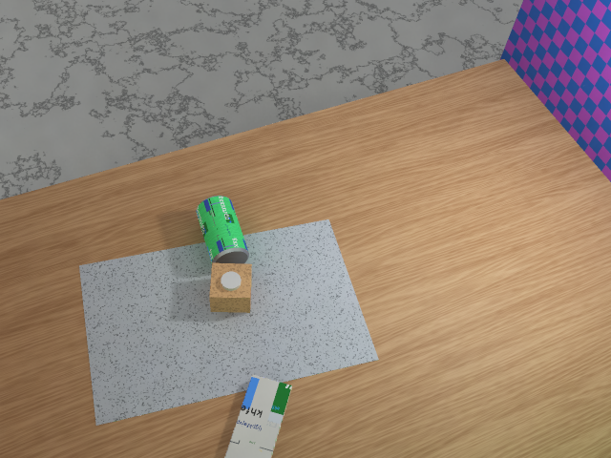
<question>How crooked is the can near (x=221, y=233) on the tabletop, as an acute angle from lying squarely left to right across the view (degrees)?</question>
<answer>71</answer>
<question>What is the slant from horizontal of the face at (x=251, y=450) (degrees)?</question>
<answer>0</answer>
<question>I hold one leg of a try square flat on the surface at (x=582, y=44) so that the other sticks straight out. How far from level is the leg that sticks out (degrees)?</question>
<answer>0</answer>
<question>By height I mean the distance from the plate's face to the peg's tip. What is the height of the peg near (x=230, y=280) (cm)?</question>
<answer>0.7</answer>
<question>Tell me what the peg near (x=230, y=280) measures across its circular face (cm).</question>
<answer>3.2</answer>
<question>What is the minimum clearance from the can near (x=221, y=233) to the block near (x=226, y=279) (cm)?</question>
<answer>0.6</answer>
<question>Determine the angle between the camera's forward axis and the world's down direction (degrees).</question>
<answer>35</answer>
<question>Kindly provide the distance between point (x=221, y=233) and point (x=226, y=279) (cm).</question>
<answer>8.7</answer>
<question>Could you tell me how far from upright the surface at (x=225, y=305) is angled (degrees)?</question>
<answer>0</answer>
